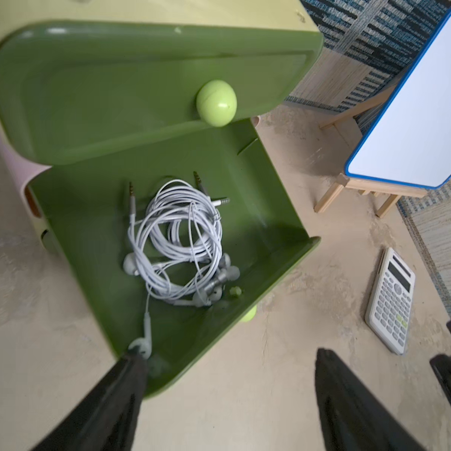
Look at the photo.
- As a diptych made by cutting this image in two, which panel omits the white calculator, right or left?
- Left.
- The white earphones is not as close as the white calculator to which side edge of the photo, right or left?
- Right.
- If the white earphones and the white calculator swapped places, would the white earphones end up farther from the camera than it is now?
- Yes.
- Suppose a leash fixed at the camera lets a toy go as far as the white calculator at most. Could the toy get to the white earphones?
- Yes.
